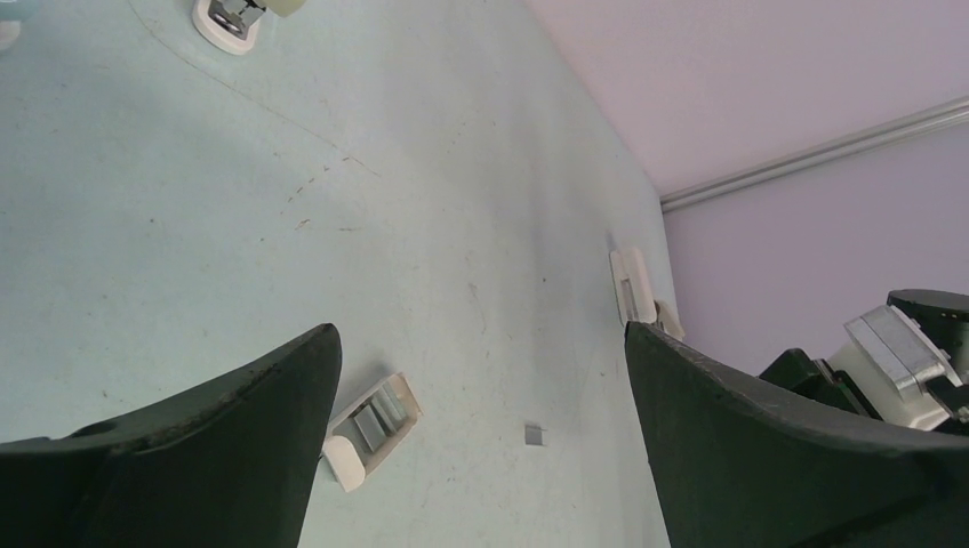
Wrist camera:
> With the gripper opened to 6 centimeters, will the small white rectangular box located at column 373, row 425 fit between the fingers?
Yep
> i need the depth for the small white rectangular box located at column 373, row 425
26.6 centimeters
